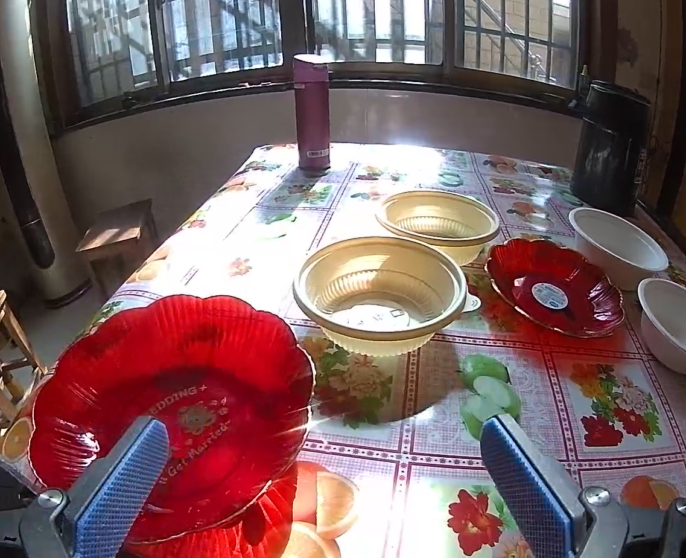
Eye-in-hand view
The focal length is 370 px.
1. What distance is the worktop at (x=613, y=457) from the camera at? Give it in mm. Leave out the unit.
191
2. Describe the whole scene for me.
A table with a fruit and flower patterned cover stands in a sunlit room beside barred windows. On it are red scalloped dishes, yellowish and white bowls, a tall purple-pink bottle and a dark jug-like container. A small wooden stool stands on the floor to the left, and two blue-padded gripper fingers reach in from the bottom.
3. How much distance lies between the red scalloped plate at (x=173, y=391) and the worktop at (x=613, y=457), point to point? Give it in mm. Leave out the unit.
335
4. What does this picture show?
It shows a robot gripper's view of a brightly patterned table holding red dishes, plastic-looking bowls and a couple of tall containers near some windows.
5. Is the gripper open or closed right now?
It is open.
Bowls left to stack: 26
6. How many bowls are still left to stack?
There are 26 bowls left to stack.
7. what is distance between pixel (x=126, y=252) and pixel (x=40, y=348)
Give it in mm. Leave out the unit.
772
